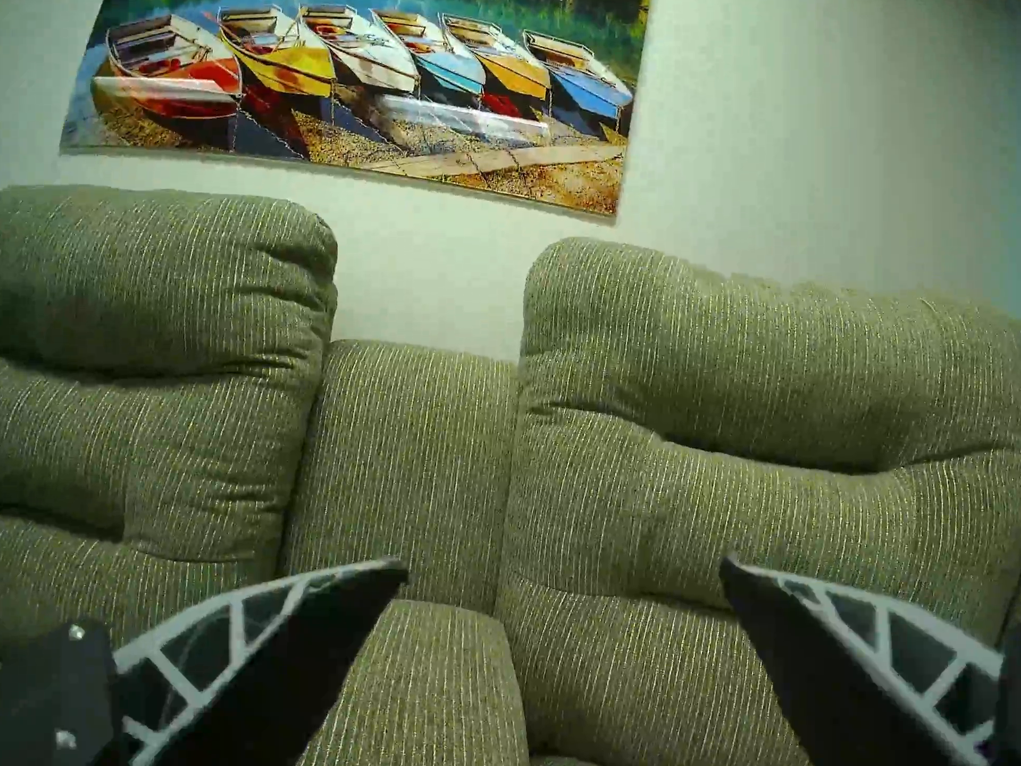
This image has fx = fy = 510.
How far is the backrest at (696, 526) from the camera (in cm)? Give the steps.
Physical size ≈ 63.7 cm
Endpoints: (510, 494), (1016, 581)
Size in the image = √((1016 - 510)² + (581 - 494)²) = 513 px
Distance = focal length · physical size / size in the image = 510 · 63.7 / 513 = 63.3 cm
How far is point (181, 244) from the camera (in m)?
0.554
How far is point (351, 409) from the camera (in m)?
0.701
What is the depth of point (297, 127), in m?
0.908
